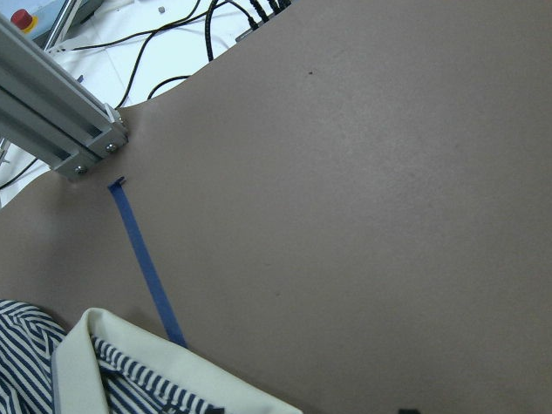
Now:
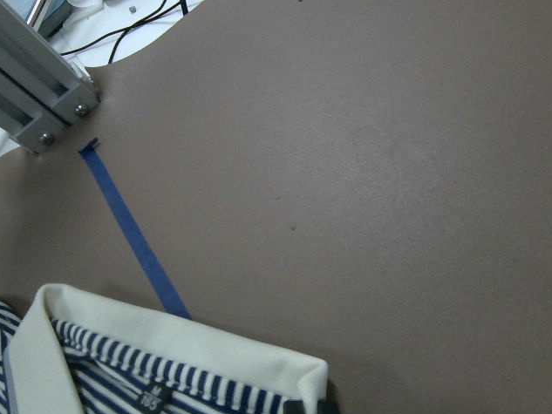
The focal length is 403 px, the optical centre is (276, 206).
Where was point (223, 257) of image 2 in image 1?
[220, 308]
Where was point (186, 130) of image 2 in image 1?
[200, 183]
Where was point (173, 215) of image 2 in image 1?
[183, 262]
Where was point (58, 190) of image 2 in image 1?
[89, 218]
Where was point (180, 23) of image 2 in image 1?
[201, 72]
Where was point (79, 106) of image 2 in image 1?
[110, 145]
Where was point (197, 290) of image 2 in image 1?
[197, 333]
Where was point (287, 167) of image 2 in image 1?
[279, 238]
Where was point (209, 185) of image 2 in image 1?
[215, 240]
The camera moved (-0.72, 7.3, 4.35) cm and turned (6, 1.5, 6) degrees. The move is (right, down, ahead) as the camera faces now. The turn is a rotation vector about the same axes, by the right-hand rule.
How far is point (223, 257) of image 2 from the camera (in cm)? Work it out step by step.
Match in image 1: (220, 308)
Lens distortion: small
With the camera's turn undone = (220, 308) rotated by (-6, -1.5, -6) degrees = (221, 361)
Shift in y = 361 - 257 = 104 px
Pixels from centre = 361 - 206 = 155 px
Depth = (focal length · move down - pixels from centre · move ahead) / shift = (403 · 7.3 - 155 · 4.35) / 104 = (2941.9 - 674.25) / 104 = 2267.65 / 104 = 21.8 cm
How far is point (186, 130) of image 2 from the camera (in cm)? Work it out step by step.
Match in image 1: (200, 183)
Lens distortion: small
With the camera's turn undone = (200, 183) rotated by (-6, -1.5, -6) degrees = (189, 234)
Shift in y = 234 - 130 = 104 px
Pixels from centre = 234 - 206 = 28 px
Depth = (focal length · move down - pixels from centre · move ahead) / shift = (403 · 7.3 - 28 · 4.35) / 104 = (2941.9 - 121.8) / 104 = 2820.1 / 104 = 27.1 cm
